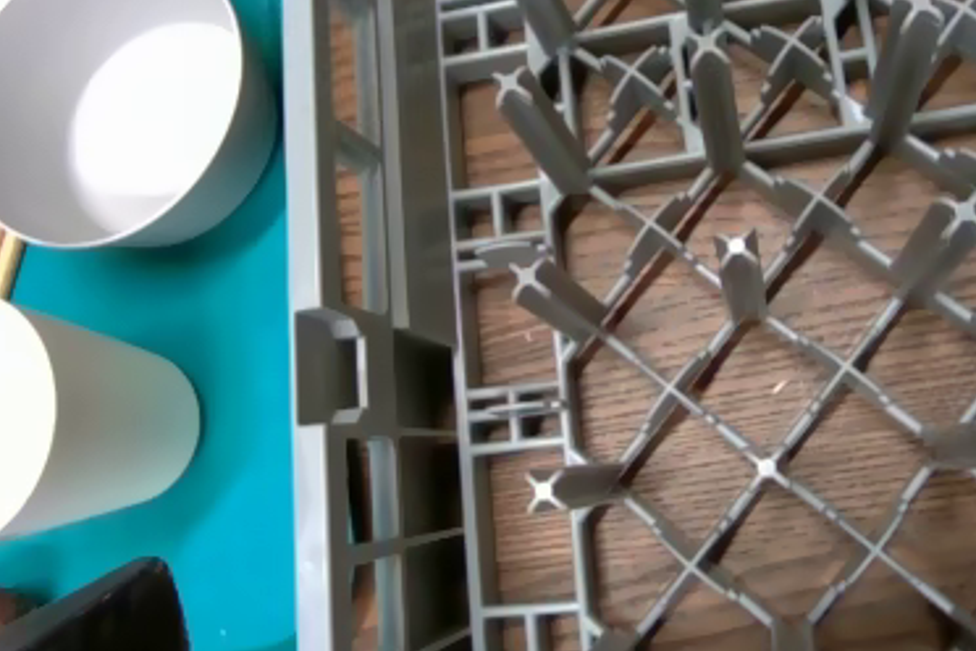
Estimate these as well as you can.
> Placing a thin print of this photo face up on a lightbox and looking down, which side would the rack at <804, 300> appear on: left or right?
right
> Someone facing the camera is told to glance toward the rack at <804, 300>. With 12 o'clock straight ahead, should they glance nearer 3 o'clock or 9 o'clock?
9 o'clock
